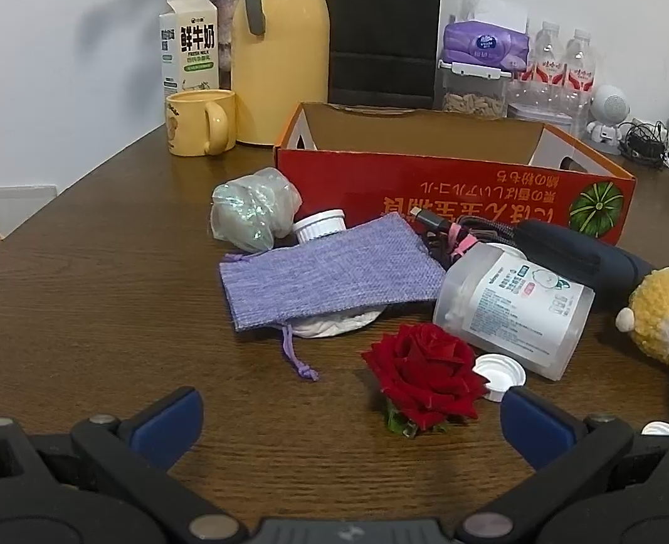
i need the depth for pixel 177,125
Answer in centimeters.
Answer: 56.9 centimeters
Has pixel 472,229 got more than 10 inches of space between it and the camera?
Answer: Yes
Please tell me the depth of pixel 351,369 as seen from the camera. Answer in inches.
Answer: 9.9 inches
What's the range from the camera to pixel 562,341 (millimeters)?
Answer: 223 millimeters
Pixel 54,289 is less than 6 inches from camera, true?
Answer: No
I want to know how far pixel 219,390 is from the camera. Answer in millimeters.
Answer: 235 millimeters
